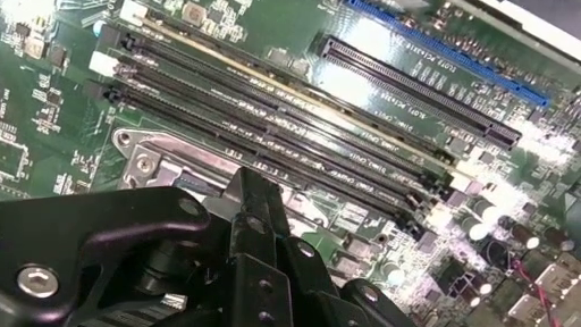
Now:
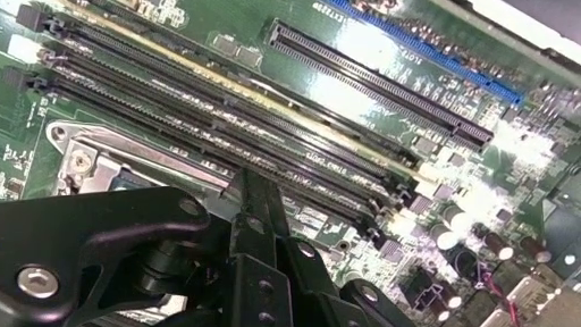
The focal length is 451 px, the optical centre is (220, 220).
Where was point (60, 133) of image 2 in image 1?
[125, 139]
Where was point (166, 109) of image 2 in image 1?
[224, 116]
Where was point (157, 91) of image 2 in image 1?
[215, 99]
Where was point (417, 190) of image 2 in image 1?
[452, 185]
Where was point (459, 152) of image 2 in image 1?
[488, 151]
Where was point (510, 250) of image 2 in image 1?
[536, 239]
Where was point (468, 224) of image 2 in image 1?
[496, 217]
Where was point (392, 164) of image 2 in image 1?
[431, 162]
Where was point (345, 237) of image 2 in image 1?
[383, 231]
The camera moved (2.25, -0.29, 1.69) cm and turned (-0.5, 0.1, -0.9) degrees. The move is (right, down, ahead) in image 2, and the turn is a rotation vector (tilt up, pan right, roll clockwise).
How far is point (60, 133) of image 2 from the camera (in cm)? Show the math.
Same point in image 1: (125, 139)
Lens distortion: small
With the camera's turn undone = (125, 139) rotated by (0.5, -0.1, 0.9) degrees = (125, 133)
Parallax in x = 125 - 60 = 65 px
Pixels from centre = 125 - 220 = -95 px
Depth = (focal length * move right - pixels from centre * move ahead) / parallax = (451 * 2.25 - (-95) * 1.69) / 65 = (1014.75 - (-160.55)) / 65 = 1175.3 / 65 = 18.1 cm
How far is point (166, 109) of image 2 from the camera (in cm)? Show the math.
Same point in image 1: (224, 116)
Lens distortion: small
With the camera's turn undone = (224, 116) rotated by (0.5, -0.1, 0.9) degrees = (225, 112)
Parallax in x = 225 - 166 = 59 px
Pixels from centre = 225 - 220 = 5 px
Depth = (focal length * move right - pixels from centre * move ahead) / parallax = (451 * 2.25 - 5 * 1.69) / 59 = (1014.75 - 8.45) / 59 = 1006.3 / 59 = 17.1 cm
